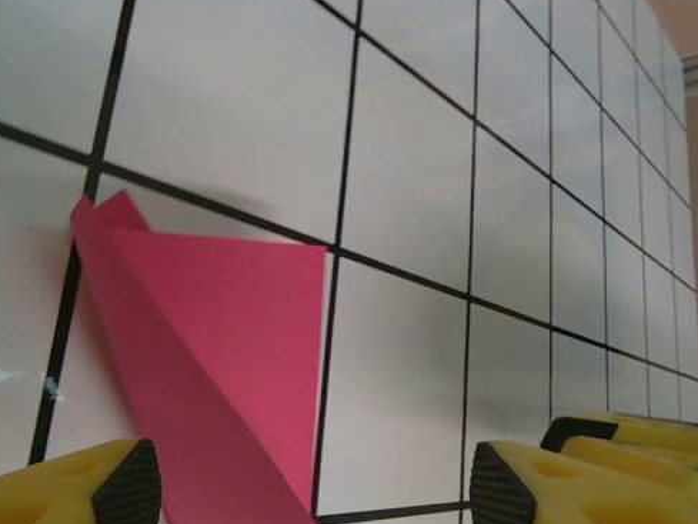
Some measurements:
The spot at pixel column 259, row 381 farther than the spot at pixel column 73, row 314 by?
22 mm
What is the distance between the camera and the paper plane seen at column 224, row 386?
156 mm
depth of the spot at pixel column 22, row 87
139 mm
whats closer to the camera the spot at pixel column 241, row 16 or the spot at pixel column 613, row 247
the spot at pixel column 241, row 16
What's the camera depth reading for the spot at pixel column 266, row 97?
203 mm
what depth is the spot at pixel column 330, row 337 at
215 mm
